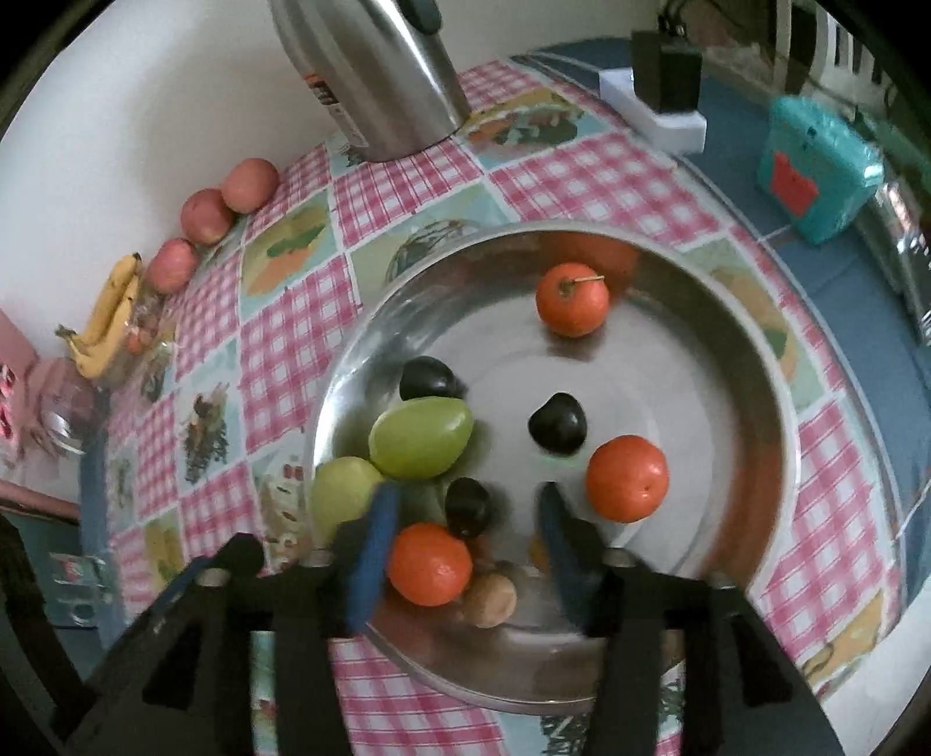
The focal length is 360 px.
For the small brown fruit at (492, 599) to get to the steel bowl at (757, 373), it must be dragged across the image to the right.
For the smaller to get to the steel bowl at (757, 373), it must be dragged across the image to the right.
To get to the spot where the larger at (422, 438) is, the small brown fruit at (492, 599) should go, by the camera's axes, 1 inch left, 3 inches up and 1 inch forward.
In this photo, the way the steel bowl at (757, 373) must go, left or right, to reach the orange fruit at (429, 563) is left.
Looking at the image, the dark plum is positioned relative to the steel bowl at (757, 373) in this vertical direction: down.
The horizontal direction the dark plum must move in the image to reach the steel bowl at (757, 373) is right.
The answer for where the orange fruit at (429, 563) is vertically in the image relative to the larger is down.
